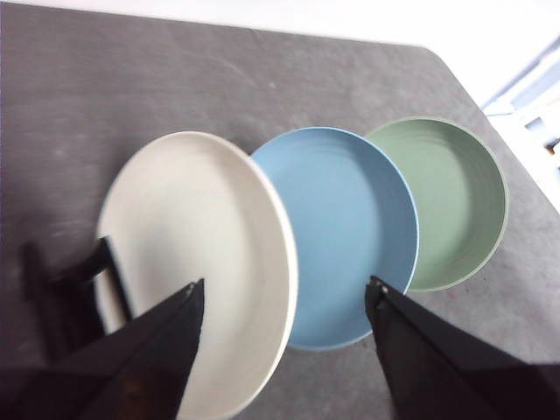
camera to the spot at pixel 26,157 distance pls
The spot at pixel 26,157 sits about 39.2cm away.
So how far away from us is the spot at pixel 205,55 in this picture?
That's 59.6cm.
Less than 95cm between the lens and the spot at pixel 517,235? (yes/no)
Yes.
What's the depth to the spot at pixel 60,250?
Around 36.1cm.
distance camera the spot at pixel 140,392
It's roughly 8.7cm from the lens.
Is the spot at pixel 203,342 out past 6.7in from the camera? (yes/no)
Yes.
